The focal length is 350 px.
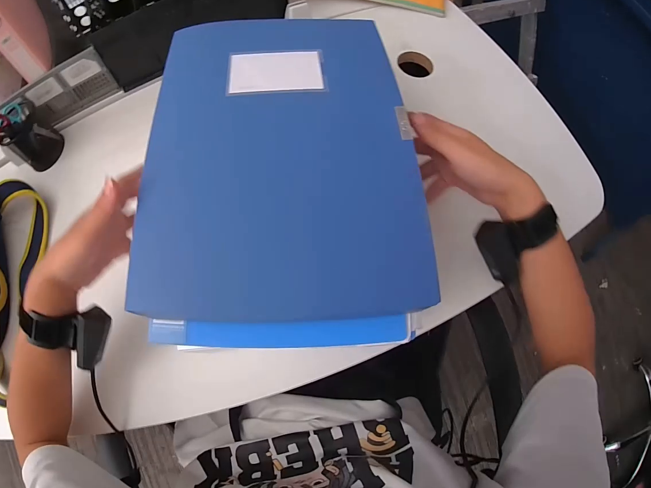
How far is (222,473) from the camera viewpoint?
329mm

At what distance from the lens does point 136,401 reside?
33.7 centimetres

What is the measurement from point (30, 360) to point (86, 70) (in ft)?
1.374

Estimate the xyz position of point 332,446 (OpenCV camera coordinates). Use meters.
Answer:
(0.018, 0.226, 0.349)

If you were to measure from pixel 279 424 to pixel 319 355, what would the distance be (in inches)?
4.08

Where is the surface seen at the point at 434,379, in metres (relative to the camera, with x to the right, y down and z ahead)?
(0.203, 0.246, 0.584)

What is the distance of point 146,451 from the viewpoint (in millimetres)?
939

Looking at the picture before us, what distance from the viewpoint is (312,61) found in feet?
1.014

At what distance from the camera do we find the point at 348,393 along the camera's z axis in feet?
1.540

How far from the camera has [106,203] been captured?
236mm

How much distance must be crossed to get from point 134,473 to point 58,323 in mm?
243

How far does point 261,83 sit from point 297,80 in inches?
1.31

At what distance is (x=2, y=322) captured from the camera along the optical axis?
1.104 feet

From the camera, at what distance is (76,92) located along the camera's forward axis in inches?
16.76

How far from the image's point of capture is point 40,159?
1.352ft

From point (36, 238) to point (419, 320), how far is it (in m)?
0.516

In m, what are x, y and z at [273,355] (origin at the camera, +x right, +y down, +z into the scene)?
(-0.052, 0.120, 0.361)

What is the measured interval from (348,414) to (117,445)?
1.034 feet
